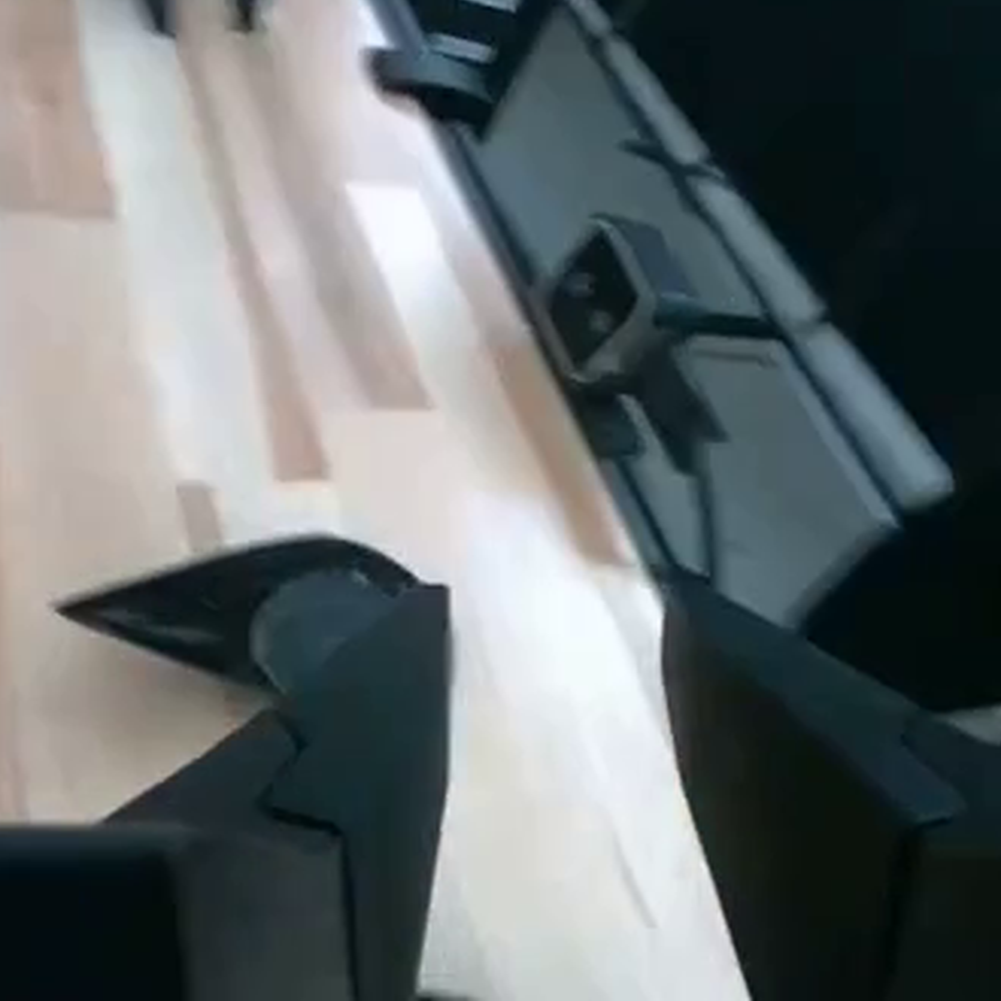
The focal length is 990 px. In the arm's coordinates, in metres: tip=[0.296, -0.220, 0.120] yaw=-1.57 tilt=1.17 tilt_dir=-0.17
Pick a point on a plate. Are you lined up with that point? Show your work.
Plate: pixel (241, 614)
Spot straight below the gripper: (285, 988)
Offset right in the image: about -0.025 m
Offset up in the image: about 0.073 m
Image right, in the arm's axes = (cos(yaw), sin(yaw)) = (cos(-1.57), sin(-1.57)) = (0.001, -1.000)
Image up, in the arm's axes = (-sin(yaw), cos(yaw)) = (1.000, 0.001)
Move = offset right * image right + offset up * image up = -0.025 * (0.001, -1.000) + 0.073 * (1.000, 0.001) = (0.073, 0.025) m
Goal = tip + move = (0.296, -0.220) + (0.073, 0.025) = (0.369, -0.195) m
Length of the move = sqrt(0.073^2 + 0.025^2) = 0.077 m
Lined up (within 0.02 m)? 0.077 >= 0.02, so no
